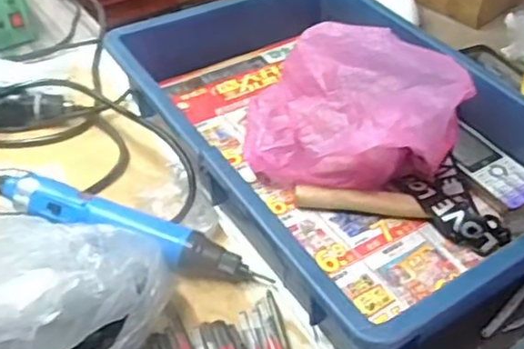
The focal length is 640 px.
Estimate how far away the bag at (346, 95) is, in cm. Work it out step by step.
Endpoints: (254, 98), (471, 98)
True size ≈ 19.5 cm
Size in pixels = 471 − 254 = 217 px
Depth = focal length × true size ÷ size in pixels = 640 × 19.5 ÷ 217 = 57.5 cm
